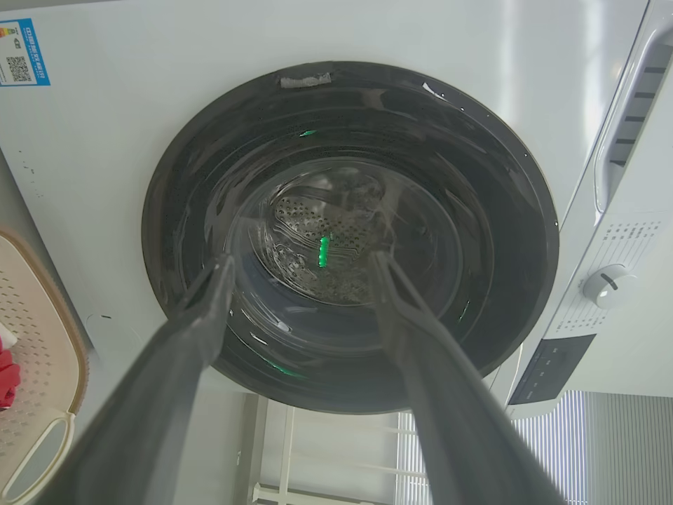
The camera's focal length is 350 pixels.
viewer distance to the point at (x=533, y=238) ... 15.1 inches
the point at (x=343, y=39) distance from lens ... 12.6 inches
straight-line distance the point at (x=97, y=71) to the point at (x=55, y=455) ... 18.3 inches
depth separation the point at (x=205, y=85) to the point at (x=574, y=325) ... 5.8 inches
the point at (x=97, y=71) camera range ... 14.0 inches
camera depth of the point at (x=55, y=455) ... 15.4 inches
